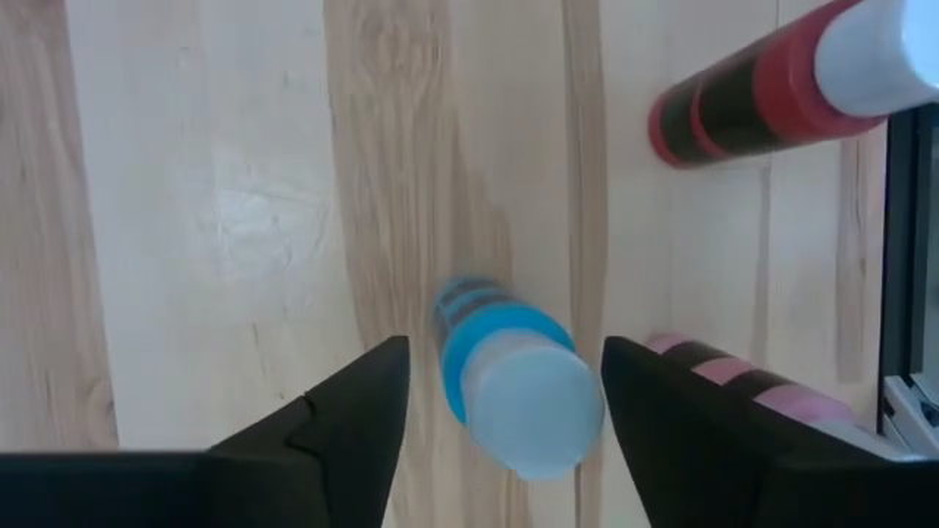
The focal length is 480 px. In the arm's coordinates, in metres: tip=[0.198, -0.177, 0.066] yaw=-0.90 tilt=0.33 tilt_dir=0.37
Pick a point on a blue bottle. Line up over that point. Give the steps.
Blue bottle: at (505, 385)
Where the gripper would land: (516, 351)
Offset right in the image ≈ -0.006 m
Offset up in the image ≈ -0.003 m
Image right, in the arm's axes = (cos(yaw), sin(yaw)) = (cos(-0.90), sin(-0.90)) = (0.622, -0.783)
Image up, in the arm's axes = (-sin(yaw), cos(yaw)) = (0.783, 0.622)
Move = offset right × image right + offset up × image up = -0.006 × (0.622, -0.783) + (-0.003) × (0.783, 0.622) = (-0.006, 0.003) m
Target = tip + move = (0.198, -0.177) + (-0.006, 0.003) = (0.192, -0.174) m
Length of the move = √((-0.006)² + 0.003²) = 0.007 m
Already lined up (within 0.02 m)? 0.007 < 0.02, so yes
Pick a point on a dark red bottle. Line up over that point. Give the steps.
Dark red bottle: at (763, 90)
Where the gripper would land: (516, 351)
Offset right in the image ≈ 0.070 m
Offset up in the image ≈ 0.066 m
Image right, in the arm's axes = (cos(yaw), sin(yaw)) = (cos(-0.90), sin(-0.90)) = (0.622, -0.783)
Image up, in the arm's axes = (-sin(yaw), cos(yaw)) = (0.783, 0.622)
Move = offset right × image right + offset up × image up = 0.070 × (0.622, -0.783) + 0.066 × (0.783, 0.622) = (0.095, -0.014) m
Target = tip + move = (0.198, -0.177) + (0.095, -0.014) = (0.293, -0.191) m
Length of the move = √(0.095² + (-0.014)²) = 0.096 m
Already lined up (within 0.02 m)? 0.096 ≥ 0.02, so no
